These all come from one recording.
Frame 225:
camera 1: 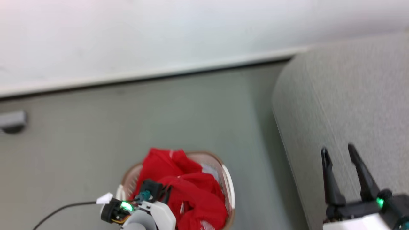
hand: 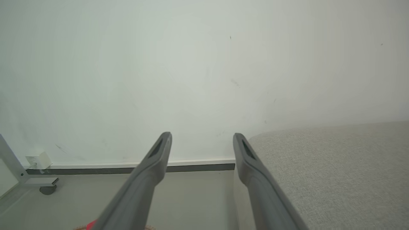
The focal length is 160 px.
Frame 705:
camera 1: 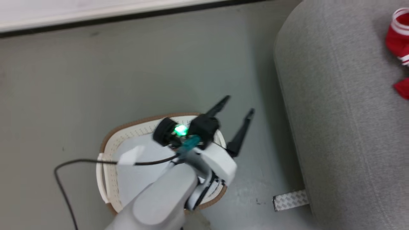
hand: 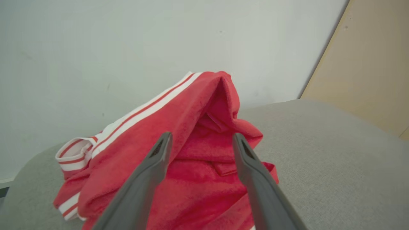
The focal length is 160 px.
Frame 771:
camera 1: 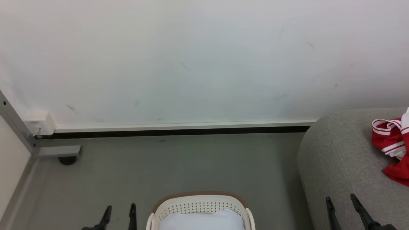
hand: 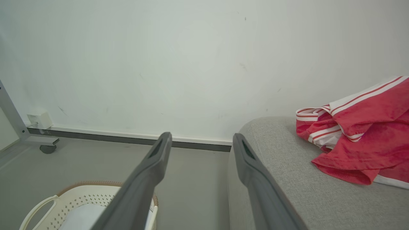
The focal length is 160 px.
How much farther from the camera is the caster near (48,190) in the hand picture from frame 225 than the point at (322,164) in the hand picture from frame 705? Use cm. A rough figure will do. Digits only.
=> 45
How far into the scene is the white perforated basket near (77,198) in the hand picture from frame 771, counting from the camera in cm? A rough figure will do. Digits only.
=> 47
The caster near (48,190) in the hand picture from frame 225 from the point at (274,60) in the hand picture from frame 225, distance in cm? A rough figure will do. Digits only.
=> 118
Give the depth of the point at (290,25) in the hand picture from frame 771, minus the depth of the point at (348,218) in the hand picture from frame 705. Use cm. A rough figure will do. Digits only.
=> 33
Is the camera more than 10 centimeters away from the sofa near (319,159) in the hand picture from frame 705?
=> Yes.
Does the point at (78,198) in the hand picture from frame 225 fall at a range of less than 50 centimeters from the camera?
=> No.
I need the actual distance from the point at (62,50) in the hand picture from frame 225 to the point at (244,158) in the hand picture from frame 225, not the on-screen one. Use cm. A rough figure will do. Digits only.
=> 82
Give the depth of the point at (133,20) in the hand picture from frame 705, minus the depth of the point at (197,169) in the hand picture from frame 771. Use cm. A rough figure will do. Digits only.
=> -34
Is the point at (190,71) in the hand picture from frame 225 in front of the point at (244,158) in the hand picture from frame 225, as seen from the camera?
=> No.
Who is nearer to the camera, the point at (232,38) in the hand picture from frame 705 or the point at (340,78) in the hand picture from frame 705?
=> point at (232,38) in the hand picture from frame 705
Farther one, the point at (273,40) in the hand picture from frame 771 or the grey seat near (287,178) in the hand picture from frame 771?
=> point at (273,40) in the hand picture from frame 771
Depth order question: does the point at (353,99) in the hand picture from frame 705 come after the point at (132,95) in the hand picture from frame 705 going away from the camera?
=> Yes.
